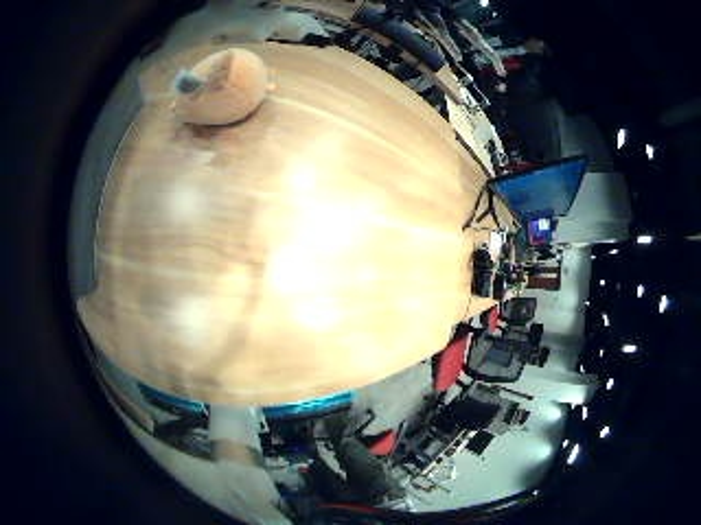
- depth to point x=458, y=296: 521 millimetres
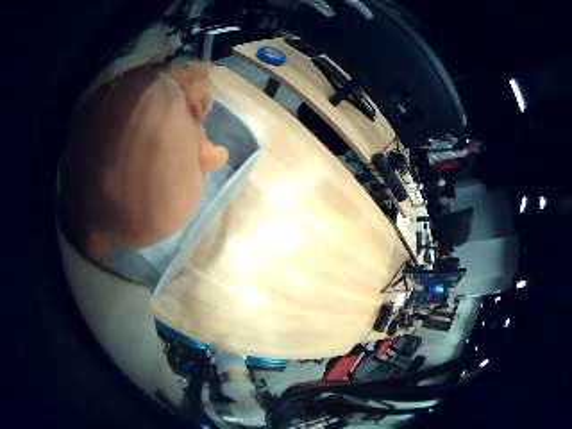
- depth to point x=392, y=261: 697 millimetres
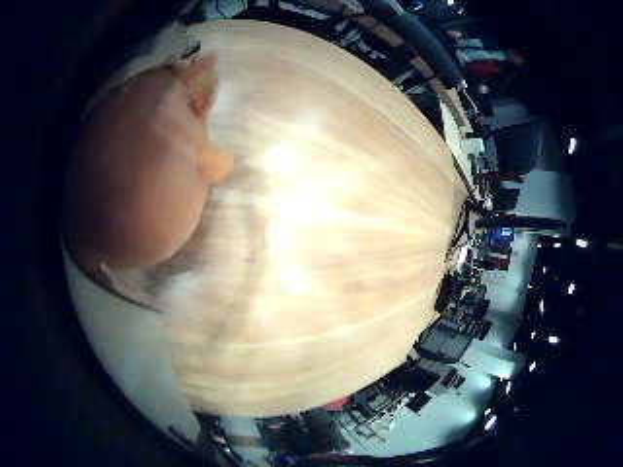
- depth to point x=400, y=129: 209 millimetres
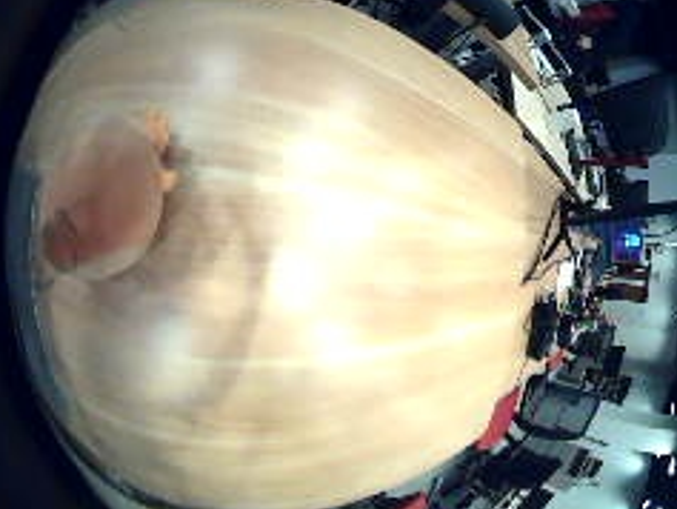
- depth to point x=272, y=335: 197 millimetres
